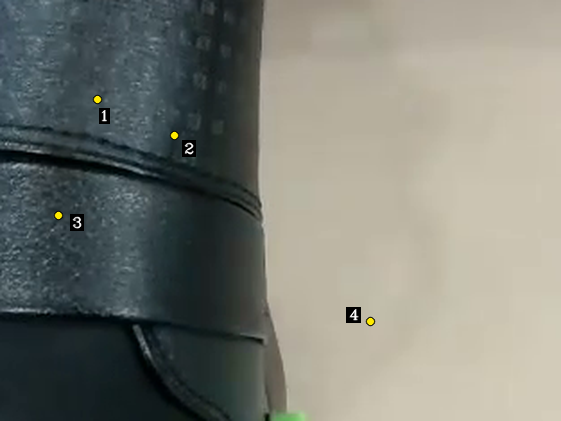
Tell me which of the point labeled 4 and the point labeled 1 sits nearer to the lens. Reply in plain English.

The point labeled 1 sits closer.

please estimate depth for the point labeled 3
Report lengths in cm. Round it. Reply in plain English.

Approximately 9 centimetres.

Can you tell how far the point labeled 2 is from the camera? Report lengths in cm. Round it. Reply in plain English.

Maybe 10 centimetres.

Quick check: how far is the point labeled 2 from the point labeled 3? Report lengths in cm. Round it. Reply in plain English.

Best guess: 2 centimetres.

